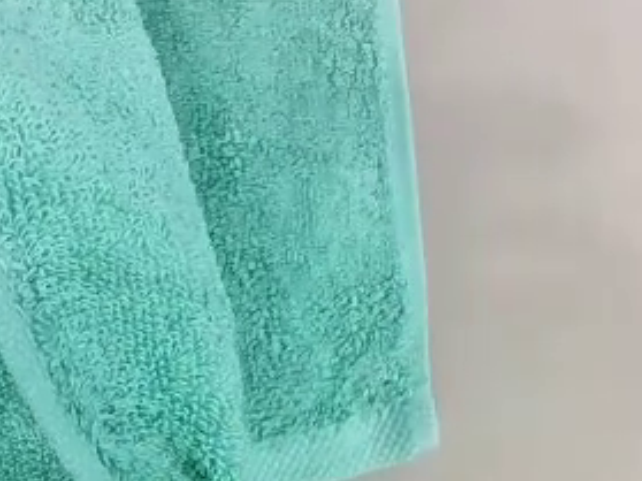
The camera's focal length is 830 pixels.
Q1. distance camera the spot at column 424, row 210
No need to be exact.
A1. about 23 centimeters

Q2. Looking at this photo, what's the depth of the spot at column 321, row 127? No need to be exact.
A2. about 21 centimeters

Q3. I need to know: is the spot at column 571, row 134 over 40 centimeters from the camera? (yes/no)
A3. no

Q4. Is the spot at column 447, row 33 more than 49 centimeters from where the picture was taken? (yes/no)
A4. no

Q5. Say the depth of the spot at column 608, row 33. No need to be exact.
A5. about 24 centimeters

Q6. Depth estimate for the spot at column 569, row 77, please. No need to be exact.
A6. about 24 centimeters

Q7. I want to know how far the spot at column 311, row 403 is from the camera. No need to be exact.
A7. about 22 centimeters

Q8. how far is the spot at column 447, row 33 from the spot at column 424, row 210 in real life
No need to be exact.
A8. about 5 centimeters

